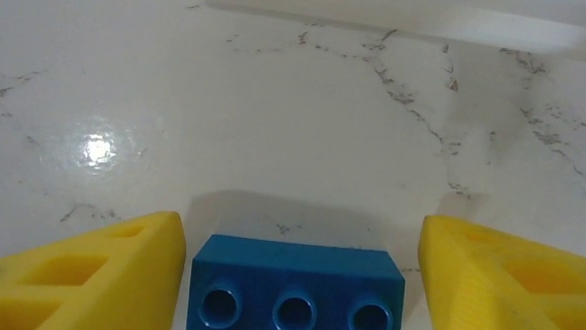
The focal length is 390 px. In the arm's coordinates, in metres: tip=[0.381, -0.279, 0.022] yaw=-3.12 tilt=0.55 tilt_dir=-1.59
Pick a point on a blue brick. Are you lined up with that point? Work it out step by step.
Blue brick: pixel (294, 299)
Spot straight below the gripper: (301, 223)
Gap right in the picture ≈ -0.001 m
Gap up in the picture ≈ -0.011 m
Picture right, in the arm's axes = (cos(yaw), sin(yaw)) = (cos(-3.12), sin(-3.12)) = (-1.000, -0.022)
Picture up, in the arm's axes = (-sin(yaw), cos(yaw)) = (0.022, -1.000)
Move = gap right * picture right + gap up * picture up = -0.001 * (-1.000, -0.022) + (-0.011) * (0.022, -1.000) = (0.001, 0.011) m
Goal = tip + move = (0.381, -0.279) + (0.001, 0.011) = (0.382, -0.268) m
Length of the move = sqrt(0.001^2 + 0.011^2) = 0.011 m
Lined up (within 0.02 m)? 0.011 < 0.02, so yes
